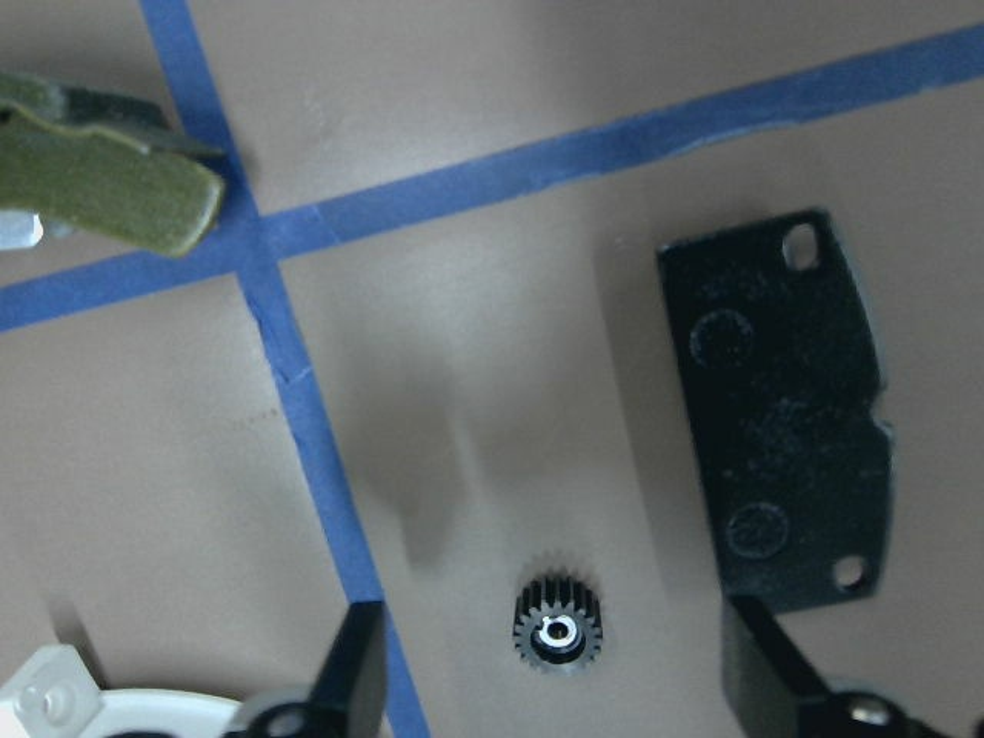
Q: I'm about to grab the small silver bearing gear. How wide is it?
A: 2.3 cm
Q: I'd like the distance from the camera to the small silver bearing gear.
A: 18.6 cm
